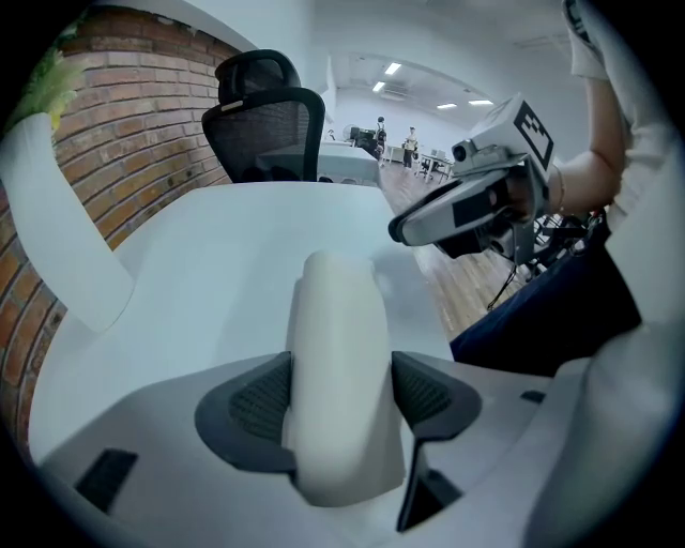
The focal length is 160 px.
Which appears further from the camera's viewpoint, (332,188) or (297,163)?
(297,163)

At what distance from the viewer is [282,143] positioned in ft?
1.411

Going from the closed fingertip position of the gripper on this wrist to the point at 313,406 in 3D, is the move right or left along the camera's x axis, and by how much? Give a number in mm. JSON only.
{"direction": "left", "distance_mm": 23}

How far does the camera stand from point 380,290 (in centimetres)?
16.2

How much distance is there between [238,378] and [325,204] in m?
0.302

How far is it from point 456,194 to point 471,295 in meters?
1.597

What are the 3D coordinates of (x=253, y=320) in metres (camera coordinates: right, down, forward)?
(-0.077, 0.041, 0.125)

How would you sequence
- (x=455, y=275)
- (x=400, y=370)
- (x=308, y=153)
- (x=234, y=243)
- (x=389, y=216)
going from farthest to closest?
(x=455, y=275)
(x=308, y=153)
(x=389, y=216)
(x=234, y=243)
(x=400, y=370)

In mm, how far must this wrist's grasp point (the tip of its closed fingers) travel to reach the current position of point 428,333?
73

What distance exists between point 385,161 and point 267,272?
5947 mm

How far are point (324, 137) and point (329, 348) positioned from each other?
17.763 feet

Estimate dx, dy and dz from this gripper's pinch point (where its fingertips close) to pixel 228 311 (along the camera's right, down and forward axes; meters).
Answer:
(-0.112, -0.018, 0.017)

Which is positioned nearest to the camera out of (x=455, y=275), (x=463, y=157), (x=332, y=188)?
(x=463, y=157)

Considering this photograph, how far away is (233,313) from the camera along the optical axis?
0.127 m

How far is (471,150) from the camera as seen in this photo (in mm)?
114

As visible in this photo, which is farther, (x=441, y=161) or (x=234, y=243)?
(x=441, y=161)

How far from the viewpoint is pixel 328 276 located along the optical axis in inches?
4.45

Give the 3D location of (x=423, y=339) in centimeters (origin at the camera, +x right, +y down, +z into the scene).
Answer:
(7.0, 5.8, 12.6)

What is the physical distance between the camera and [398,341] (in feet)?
0.406

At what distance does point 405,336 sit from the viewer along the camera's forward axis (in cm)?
12.8

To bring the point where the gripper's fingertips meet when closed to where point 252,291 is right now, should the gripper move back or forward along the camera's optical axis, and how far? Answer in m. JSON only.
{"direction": "forward", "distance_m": 0.036}

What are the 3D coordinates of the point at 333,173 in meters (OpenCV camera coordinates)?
(-0.058, -0.635, 0.934)

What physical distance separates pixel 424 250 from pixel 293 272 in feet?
5.804

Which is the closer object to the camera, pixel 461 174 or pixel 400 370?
pixel 400 370

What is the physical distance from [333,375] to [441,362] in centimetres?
5.7

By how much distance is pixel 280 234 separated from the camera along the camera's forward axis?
0.215 metres

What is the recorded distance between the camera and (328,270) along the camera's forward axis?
0.379 feet
